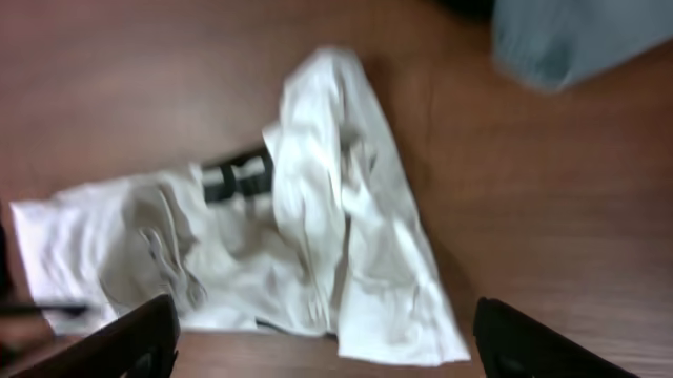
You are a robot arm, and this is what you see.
[request] is the shirt at x=317, y=231 left of the jaws
(Y/N)
[reply] Y
[request] Can you tell how far the shirt at x=317, y=231 is from the camera? Measure in centimeters. No need to be exact.
[reply] 24 centimeters
